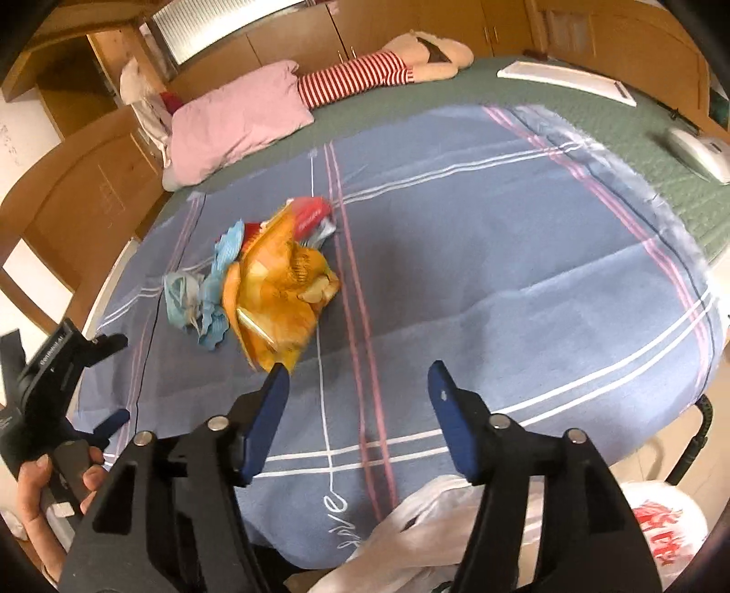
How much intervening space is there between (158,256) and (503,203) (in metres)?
0.654

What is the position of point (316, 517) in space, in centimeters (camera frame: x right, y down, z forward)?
(-3.3, 16.2, 15.6)

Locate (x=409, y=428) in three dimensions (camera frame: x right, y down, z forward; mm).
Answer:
(33, 91, 177)

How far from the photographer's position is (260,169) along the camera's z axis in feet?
1.944

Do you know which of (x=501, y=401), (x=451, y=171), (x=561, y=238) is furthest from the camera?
(x=451, y=171)

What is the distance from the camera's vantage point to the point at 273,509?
16.5cm

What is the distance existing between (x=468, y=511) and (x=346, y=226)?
309 mm

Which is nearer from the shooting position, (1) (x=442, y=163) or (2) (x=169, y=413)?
(2) (x=169, y=413)

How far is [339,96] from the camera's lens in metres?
0.816

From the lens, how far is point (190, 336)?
0.309 metres

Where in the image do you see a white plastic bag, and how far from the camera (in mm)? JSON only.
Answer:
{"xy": [434, 515], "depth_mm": 112}

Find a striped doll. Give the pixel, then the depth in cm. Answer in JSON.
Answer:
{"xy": [365, 77], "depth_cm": 77.6}

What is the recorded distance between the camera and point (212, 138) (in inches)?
27.76

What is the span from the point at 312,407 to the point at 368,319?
0.290 ft

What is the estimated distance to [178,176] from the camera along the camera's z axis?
73.7 cm

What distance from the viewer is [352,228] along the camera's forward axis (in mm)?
329

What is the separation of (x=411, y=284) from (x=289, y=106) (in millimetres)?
810

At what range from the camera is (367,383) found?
20.7 centimetres

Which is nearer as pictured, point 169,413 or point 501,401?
point 501,401

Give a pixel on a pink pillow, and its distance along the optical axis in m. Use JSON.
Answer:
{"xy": [237, 119], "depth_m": 0.703}

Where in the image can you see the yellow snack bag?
(283, 292)
